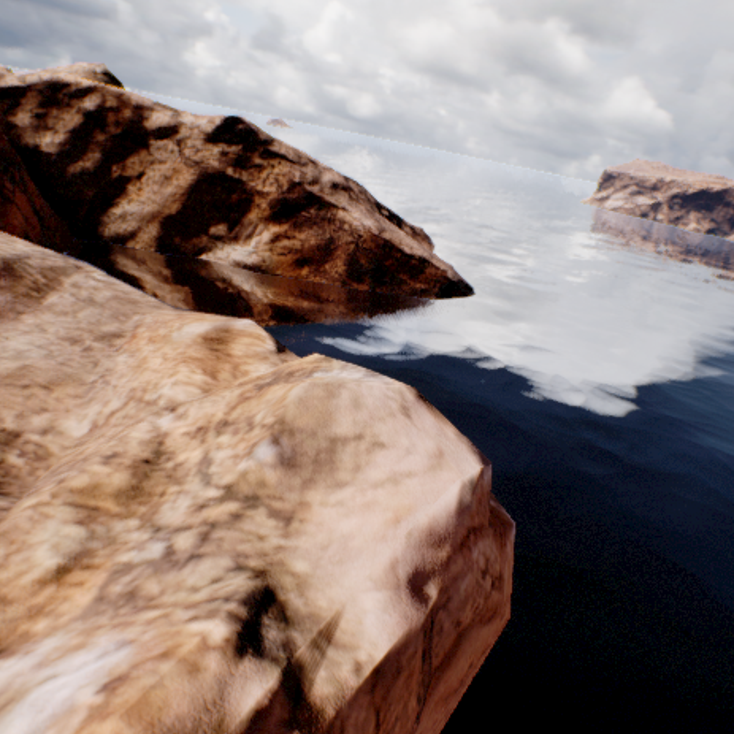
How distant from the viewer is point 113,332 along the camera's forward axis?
9.27 metres

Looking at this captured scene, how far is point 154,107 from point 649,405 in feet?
127

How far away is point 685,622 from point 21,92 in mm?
47781

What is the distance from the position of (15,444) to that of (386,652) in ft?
18.5

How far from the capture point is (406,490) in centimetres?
564

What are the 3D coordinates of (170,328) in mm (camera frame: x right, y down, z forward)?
(-3547, -675, 9378)

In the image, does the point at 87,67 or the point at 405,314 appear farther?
the point at 87,67

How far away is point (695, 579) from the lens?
51.5 feet

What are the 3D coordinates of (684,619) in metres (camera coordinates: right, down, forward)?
(9.25, 7.36, 14.16)

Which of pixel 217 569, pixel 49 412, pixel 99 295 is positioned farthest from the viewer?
pixel 99 295

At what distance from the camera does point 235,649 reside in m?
3.76

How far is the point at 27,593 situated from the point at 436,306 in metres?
34.2

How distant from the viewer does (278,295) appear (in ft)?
110

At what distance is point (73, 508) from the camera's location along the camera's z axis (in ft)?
18.1

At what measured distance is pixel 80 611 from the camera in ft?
14.1

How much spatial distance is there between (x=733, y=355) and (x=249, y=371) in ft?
142

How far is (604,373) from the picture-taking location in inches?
1209

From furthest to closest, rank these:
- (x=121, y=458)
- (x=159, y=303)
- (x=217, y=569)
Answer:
(x=159, y=303)
(x=121, y=458)
(x=217, y=569)

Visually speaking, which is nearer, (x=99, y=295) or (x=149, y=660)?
(x=149, y=660)

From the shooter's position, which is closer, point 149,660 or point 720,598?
point 149,660

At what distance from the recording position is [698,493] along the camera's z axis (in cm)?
2033

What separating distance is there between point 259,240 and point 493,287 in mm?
20679

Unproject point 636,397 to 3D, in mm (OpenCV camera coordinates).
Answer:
(15383, 1740, 28263)
